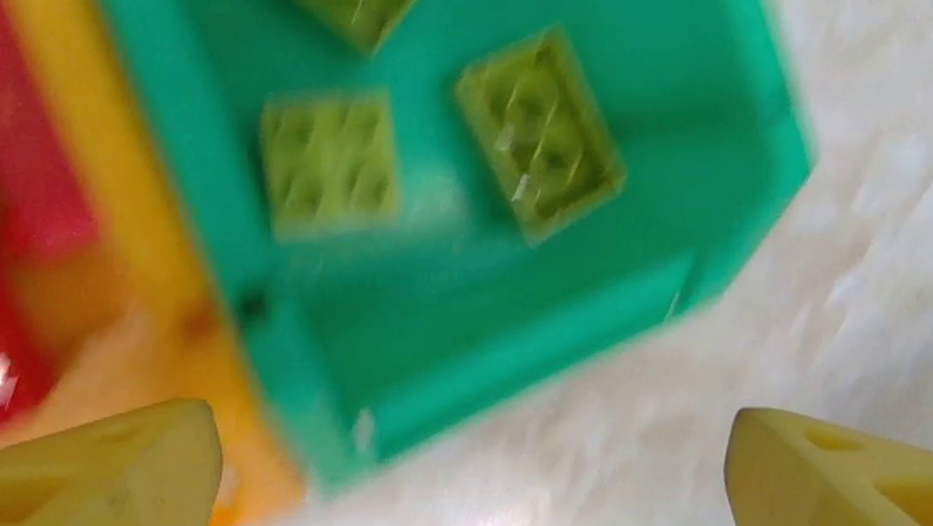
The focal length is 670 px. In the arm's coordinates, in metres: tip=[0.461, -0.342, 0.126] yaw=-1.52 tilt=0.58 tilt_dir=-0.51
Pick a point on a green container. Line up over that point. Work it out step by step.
Green container: pixel (389, 333)
Spot straight below the gripper: (366, 334)
Offset right in the picture: about 0.007 m
Offset up in the picture: about 0.000 m
Picture right, in the arm's axes = (cos(yaw), sin(yaw)) = (cos(-1.52), sin(-1.52)) = (0.051, -0.999)
Picture up, in the arm's axes = (-sin(yaw), cos(yaw)) = (0.999, 0.051)
Move = offset right * picture right + offset up * picture up = 0.007 * (0.051, -0.999) + 0.000 * (0.999, 0.051) = (0.000, -0.007) m
Target = tip + move = (0.461, -0.342) + (0.000, -0.007) = (0.461, -0.349) m
Length of the move = sqrt(0.000^2 + (-0.007)^2) = 0.007 m
Lined up to begin with (within 0.02 m)? 0.007 < 0.02, so yes
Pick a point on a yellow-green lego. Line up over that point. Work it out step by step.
Yellow-green lego: pixel (526, 101)
Spot straight below the gripper: (366, 334)
Offset right in the picture: about 0.042 m
Offset up in the picture: about 0.061 m
Picture right, in the arm's axes = (cos(yaw), sin(yaw)) = (cos(-1.52), sin(-1.52)) = (0.051, -0.999)
Picture up, in the arm's axes = (-sin(yaw), cos(yaw)) = (0.999, 0.051)
Move = offset right * picture right + offset up * picture up = 0.042 * (0.051, -0.999) + 0.061 * (0.999, 0.051) = (0.063, -0.039) m
Target = tip + move = (0.461, -0.342) + (0.063, -0.039) = (0.524, -0.381) m
Length of the move = sqrt(0.063^2 + (-0.039)^2) = 0.074 m
Lined up to begin with (within 0.02 m)? 0.074 >= 0.02, so no
